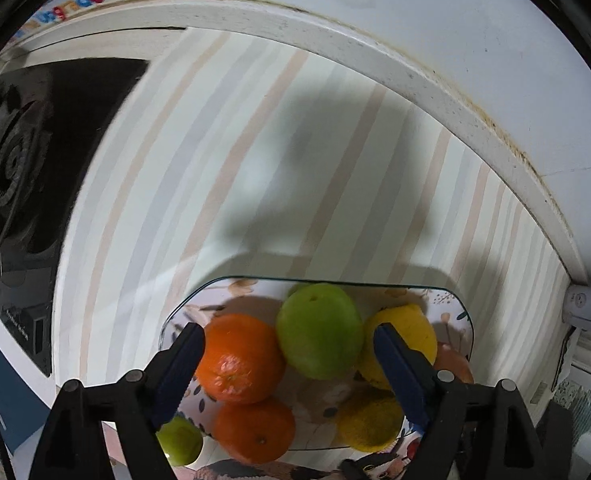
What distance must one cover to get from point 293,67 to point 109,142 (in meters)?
0.189

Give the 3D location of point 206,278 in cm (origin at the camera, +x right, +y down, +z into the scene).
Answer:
(-7.1, 3.0, 18.4)

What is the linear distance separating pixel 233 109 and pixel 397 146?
0.484 feet

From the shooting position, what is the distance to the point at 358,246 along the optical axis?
0.195 m

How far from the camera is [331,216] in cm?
19.3

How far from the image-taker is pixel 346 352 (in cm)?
12.8

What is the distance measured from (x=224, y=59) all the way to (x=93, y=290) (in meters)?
0.256

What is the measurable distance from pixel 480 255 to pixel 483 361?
139 mm

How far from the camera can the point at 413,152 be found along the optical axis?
0.658ft

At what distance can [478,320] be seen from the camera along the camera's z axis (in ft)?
0.684

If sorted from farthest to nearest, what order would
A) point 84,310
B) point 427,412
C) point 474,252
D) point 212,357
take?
point 474,252
point 84,310
point 212,357
point 427,412

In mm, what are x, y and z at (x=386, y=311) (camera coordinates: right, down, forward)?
(62, 48, 154)

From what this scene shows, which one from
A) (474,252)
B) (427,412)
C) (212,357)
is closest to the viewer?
(427,412)

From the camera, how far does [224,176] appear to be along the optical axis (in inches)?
7.31

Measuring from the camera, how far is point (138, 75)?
0.575 ft

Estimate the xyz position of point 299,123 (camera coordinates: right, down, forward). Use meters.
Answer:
(0.004, -0.098, 0.191)

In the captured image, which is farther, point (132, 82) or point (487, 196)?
point (487, 196)

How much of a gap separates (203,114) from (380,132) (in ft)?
0.514

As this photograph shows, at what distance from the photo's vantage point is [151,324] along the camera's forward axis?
0.179 meters

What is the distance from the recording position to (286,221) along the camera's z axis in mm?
190

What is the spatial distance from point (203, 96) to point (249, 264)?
157mm

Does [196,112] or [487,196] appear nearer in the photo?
[196,112]

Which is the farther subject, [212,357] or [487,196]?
[487,196]
